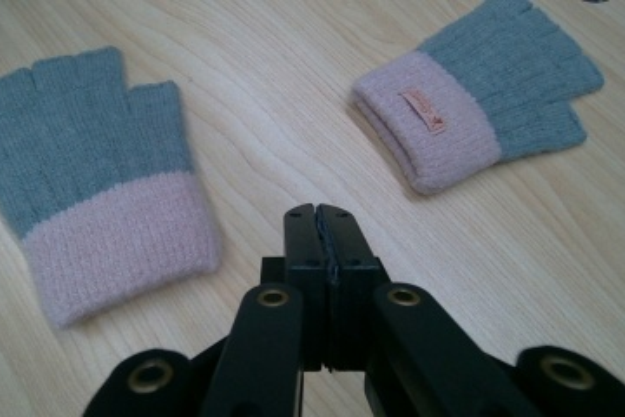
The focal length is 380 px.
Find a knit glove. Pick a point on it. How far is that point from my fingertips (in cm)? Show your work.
Where the fingertips would meet: pixel (313, 230), depth ≈ 11.2 cm
Knit glove: pixel (77, 141), depth ≈ 19.4 cm
Forward = object depth - fingertip depth = 19.4 - 11.2 = 8.2 cm
Right of the fingertips ≈ -11.6 cm
Down from the fingertips ≈ -4.1 cm
Total distance = sqrt(forward^2 + right^2 + down^2) = sqrt(8.2^2 + (-11.6)^2 + (-4.1)^2) = 14.8 cm
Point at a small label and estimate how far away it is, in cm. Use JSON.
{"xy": [419, 101], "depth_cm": 20.6}
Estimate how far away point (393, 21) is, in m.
0.25
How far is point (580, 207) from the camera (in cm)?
21.1
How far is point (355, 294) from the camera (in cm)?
7.8
